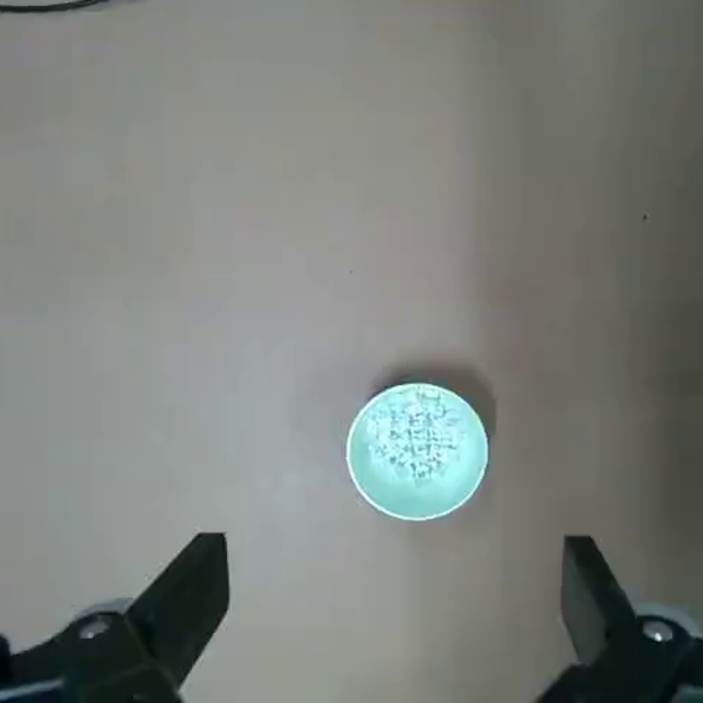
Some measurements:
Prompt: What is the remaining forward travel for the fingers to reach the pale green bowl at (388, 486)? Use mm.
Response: 411 mm.

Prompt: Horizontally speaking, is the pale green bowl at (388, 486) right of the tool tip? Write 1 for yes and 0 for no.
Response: 0

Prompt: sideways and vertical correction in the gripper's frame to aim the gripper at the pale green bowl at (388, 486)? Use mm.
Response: 40 mm left, 133 mm down.

